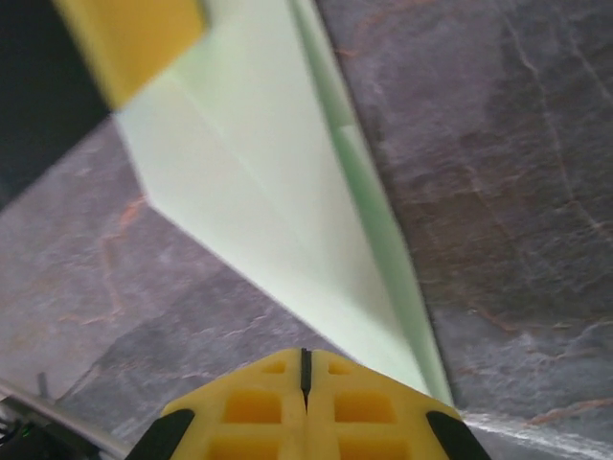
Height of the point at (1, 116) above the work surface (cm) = 5.5
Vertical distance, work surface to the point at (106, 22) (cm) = 3.5
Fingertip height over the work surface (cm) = 2.9
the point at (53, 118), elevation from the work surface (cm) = 4.7
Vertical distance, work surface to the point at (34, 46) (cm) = 4.7
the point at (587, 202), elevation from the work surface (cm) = 0.0
